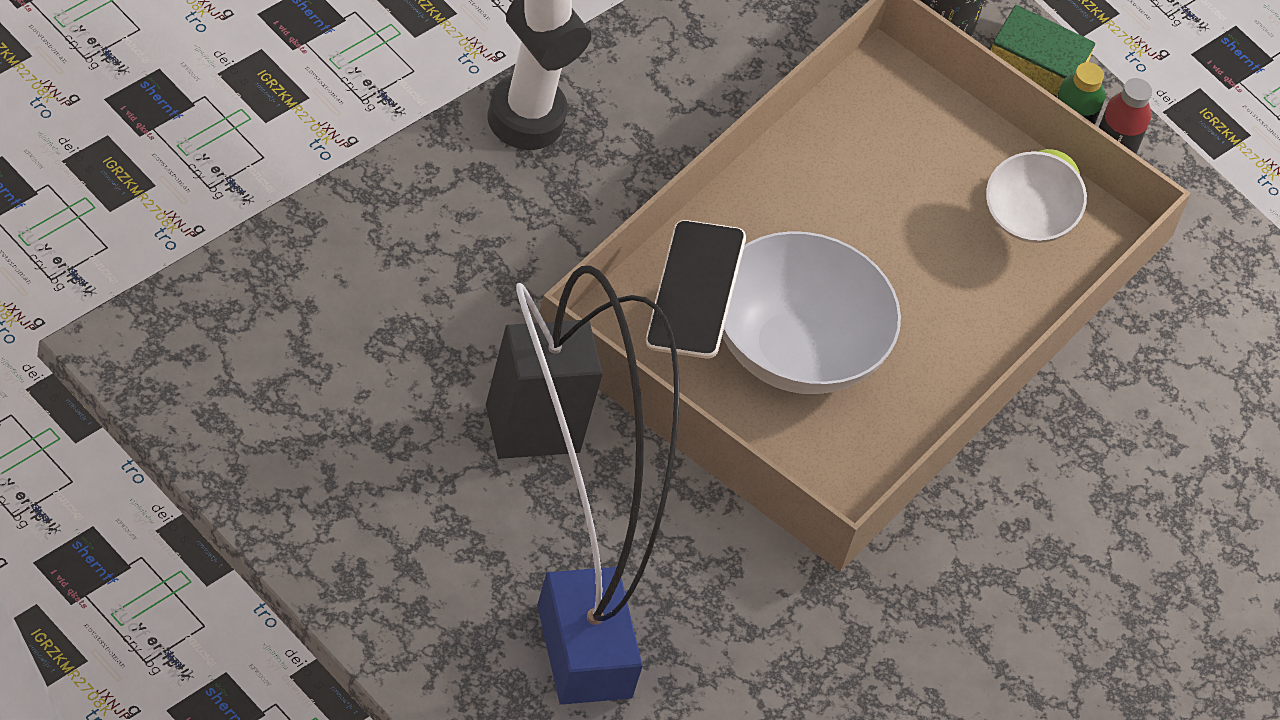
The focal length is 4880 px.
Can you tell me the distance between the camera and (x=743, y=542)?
4855 millimetres

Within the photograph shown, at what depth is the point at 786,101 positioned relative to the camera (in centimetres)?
516.3

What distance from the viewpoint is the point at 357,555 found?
4.766 meters

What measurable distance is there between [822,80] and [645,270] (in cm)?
34.0

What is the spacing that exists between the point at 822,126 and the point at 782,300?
24.8 cm

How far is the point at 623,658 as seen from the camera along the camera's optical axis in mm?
4674

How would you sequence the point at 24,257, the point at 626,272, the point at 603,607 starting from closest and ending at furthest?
the point at 603,607 → the point at 626,272 → the point at 24,257

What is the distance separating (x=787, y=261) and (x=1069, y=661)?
52.0 cm

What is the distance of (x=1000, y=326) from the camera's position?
5.068 m

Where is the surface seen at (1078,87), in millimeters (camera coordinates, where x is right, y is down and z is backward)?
(464, -289, -5166)

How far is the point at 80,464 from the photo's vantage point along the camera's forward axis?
5818 mm

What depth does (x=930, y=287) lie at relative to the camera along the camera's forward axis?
508.3cm

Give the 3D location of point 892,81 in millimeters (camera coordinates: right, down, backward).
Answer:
(271, -299, -5240)

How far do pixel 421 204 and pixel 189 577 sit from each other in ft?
2.897

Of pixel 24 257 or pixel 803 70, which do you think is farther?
pixel 24 257

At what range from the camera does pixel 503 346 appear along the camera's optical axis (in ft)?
15.764

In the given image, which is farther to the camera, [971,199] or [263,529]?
[971,199]
